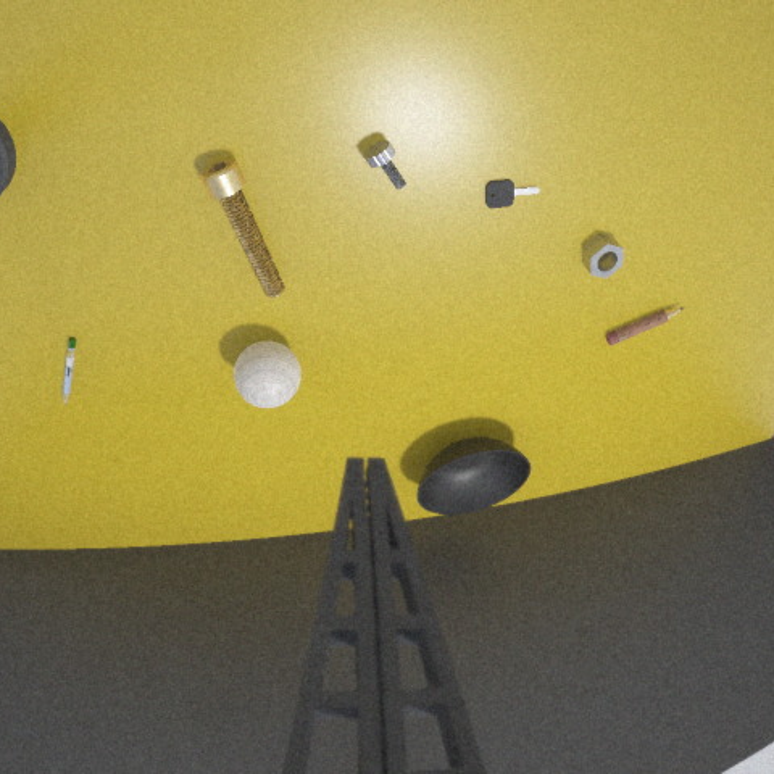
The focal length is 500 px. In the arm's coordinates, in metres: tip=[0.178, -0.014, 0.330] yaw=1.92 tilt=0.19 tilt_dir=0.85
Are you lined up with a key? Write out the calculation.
Key: at (503, 192)
Going straight down, the gripper lands at: (300, 101)
Error right in the image ~ 0.175 m
Error up in the image ~ -0.074 m
Image right, in the arm's axes = (cos(yaw), sin(yaw)) = (cos(1.92), sin(1.92)) = (-0.342, 0.940)
Image up, in the arm's axes = (-sin(yaw), cos(yaw)) = (-0.940, -0.342)
Move = error right * image right + error up * image up = 0.175 * (-0.342, 0.940) + (-0.074) * (-0.940, -0.342) = (0.010, 0.190) m
Target = tip + move = (0.178, -0.014) + (0.010, 0.190) = (0.188, 0.176) m
Distance to move = sqrt(0.010**2 + 0.190**2) = 0.190 m
Lined up (within 0.02 m)? 0.190 >= 0.02, so no
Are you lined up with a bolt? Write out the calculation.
Bolt: at (382, 158)
Going straight down, the gripper lands at: (300, 101)
Error right in the image ~ 0.060 m
Error up in the image ~ -0.040 m
Image right, in the arm's axes = (cos(yaw), sin(yaw)) = (cos(1.92), sin(1.92)) = (-0.342, 0.940)
Image up, in the arm's axes = (-sin(yaw), cos(yaw)) = (-0.940, -0.342)
Move = error right * image right + error up * image up = 0.060 * (-0.342, 0.940) + (-0.040) * (-0.940, -0.342) = (0.017, 0.070) m
Target = tip + move = (0.178, -0.014) + (0.017, 0.070) = (0.195, 0.056) m
Distance to move = sqrt(0.017**2 + 0.070**2) = 0.072 m
Lined up (within 0.02 m)? 0.072 >= 0.02, so no
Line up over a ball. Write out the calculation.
Ball: at (266, 374)
Going straight down, the gripper lands at: (300, 101)
Error right in the image ~ -0.039 m
Error up in the image ~ -0.233 m
Image right, in the arm's axes = (cos(yaw), sin(yaw)) = (cos(1.92), sin(1.92)) = (-0.342, 0.940)
Image up, in the arm's axes = (-sin(yaw), cos(yaw)) = (-0.940, -0.342)
Move = error right * image right + error up * image up = -0.039 * (-0.342, 0.940) + (-0.233) * (-0.940, -0.342) = (0.232, 0.043) m
Target = tip + move = (0.178, -0.014) + (0.232, 0.043) = (0.410, 0.029) m
Distance to move = sqrt(0.232**2 + 0.043**2) = 0.236 m
Lined up already (within 0.02 m)? 0.236 >= 0.02, so no
